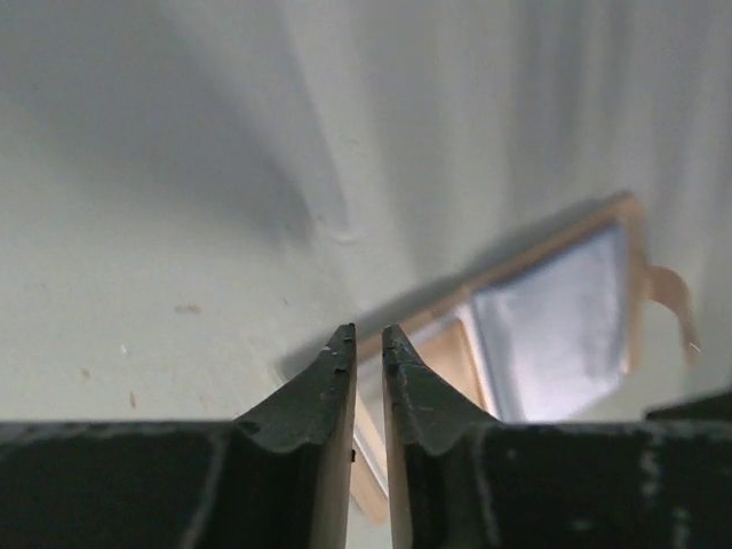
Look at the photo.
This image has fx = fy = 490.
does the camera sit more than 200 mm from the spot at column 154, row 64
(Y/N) N.
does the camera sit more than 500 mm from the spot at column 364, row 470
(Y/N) N.
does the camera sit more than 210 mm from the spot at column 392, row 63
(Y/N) N.
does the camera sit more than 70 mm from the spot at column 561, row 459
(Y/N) N.
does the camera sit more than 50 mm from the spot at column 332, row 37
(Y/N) Y.
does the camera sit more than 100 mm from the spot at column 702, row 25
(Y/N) Y.
